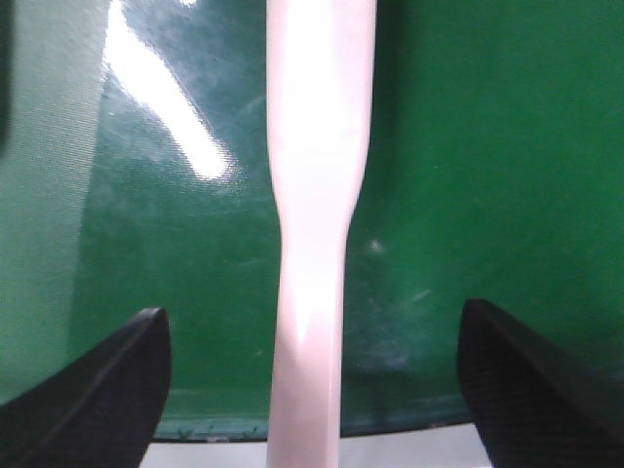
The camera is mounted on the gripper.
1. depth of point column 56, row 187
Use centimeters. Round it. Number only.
24
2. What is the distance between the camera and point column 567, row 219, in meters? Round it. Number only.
0.24
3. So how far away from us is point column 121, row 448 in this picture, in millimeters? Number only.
91
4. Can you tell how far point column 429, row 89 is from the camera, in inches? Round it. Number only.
9
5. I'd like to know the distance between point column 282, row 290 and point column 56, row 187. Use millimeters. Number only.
133
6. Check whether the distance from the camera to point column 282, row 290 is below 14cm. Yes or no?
no
